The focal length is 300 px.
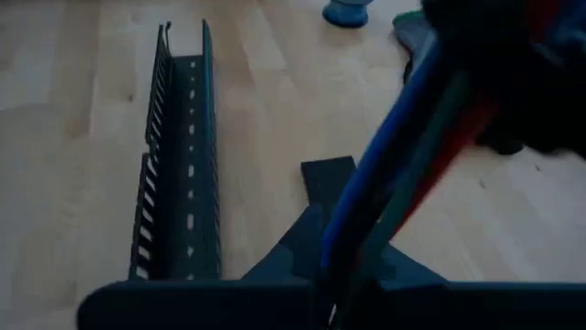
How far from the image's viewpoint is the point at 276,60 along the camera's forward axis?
1.225ft

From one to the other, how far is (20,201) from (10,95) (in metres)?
0.13

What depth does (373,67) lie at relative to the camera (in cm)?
38.1

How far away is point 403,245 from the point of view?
25.8cm

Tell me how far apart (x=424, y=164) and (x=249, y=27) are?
0.41 metres

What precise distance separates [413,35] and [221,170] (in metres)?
0.31

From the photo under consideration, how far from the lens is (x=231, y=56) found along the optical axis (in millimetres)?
369

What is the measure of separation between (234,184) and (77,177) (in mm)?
139

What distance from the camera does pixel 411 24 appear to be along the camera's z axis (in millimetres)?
402

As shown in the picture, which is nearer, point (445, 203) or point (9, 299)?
point (9, 299)

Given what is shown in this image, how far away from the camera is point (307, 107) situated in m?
0.34

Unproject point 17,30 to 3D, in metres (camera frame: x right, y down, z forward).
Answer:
(-0.333, -0.162, 0.364)

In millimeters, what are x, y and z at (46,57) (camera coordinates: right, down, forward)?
(-282, -122, 342)

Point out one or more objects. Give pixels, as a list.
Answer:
- cables (402, 157)

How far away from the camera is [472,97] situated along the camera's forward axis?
4.3cm

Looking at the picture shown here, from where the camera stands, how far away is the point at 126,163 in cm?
27.9

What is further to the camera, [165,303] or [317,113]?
[317,113]

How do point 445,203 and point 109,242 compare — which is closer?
point 109,242
